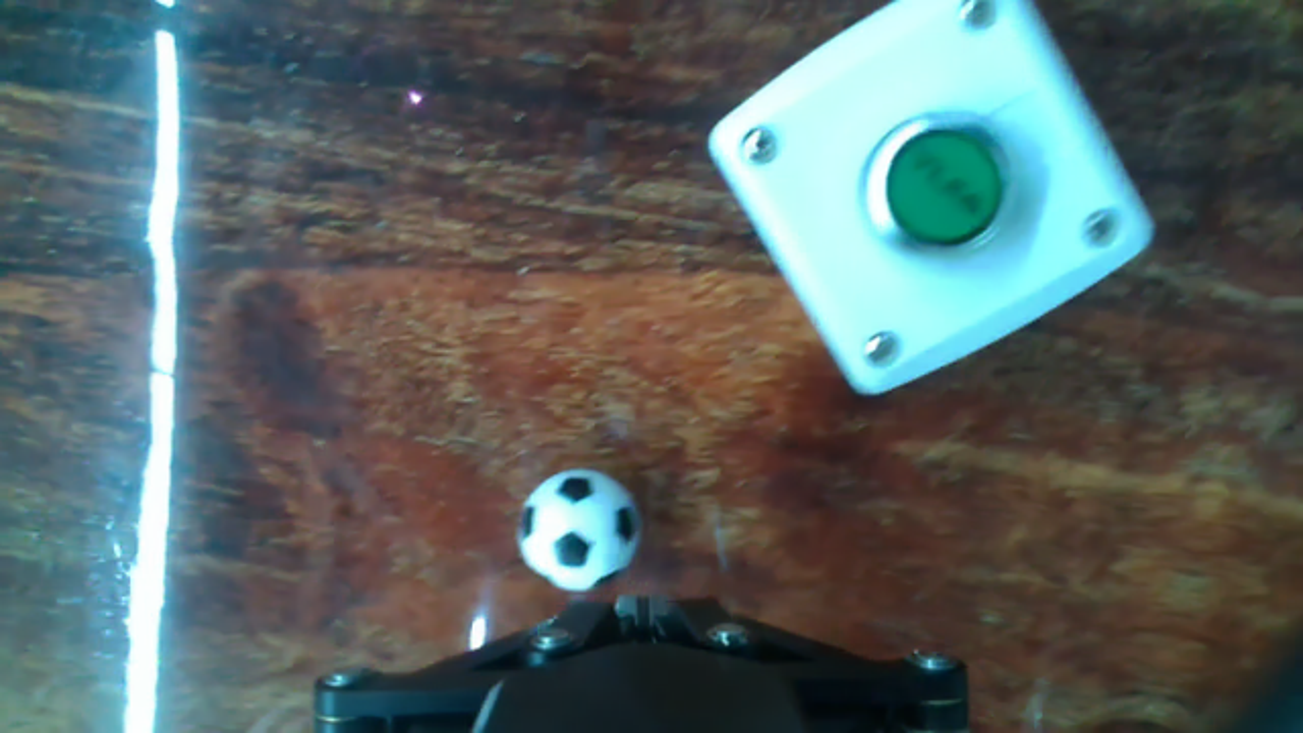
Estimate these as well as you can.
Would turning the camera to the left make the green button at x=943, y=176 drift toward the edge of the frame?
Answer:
yes
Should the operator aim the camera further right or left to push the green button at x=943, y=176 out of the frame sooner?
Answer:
left
